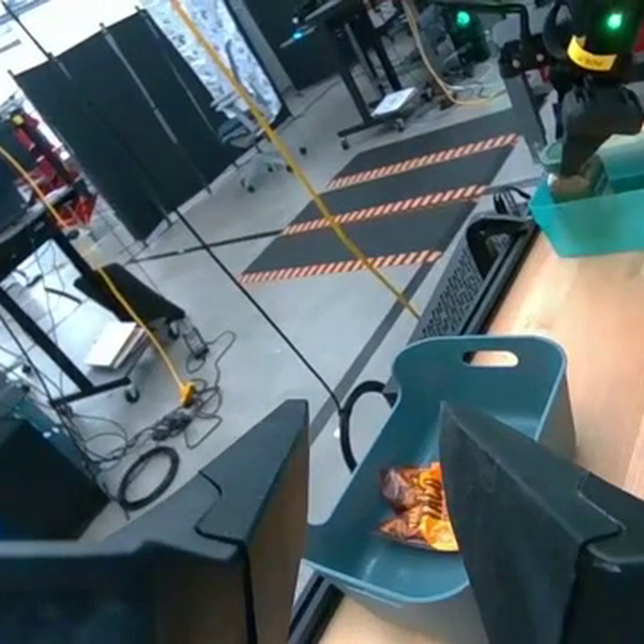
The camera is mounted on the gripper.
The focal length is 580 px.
1. What left-right shift would put the TCP in line with the orange-and-dark spice packet at (417,528)?
2.1 in right, approximately.
2. How far should the end effector advance along its axis to be level with the orange-and-dark spice packet at (417,528)?
9.3 in or so.
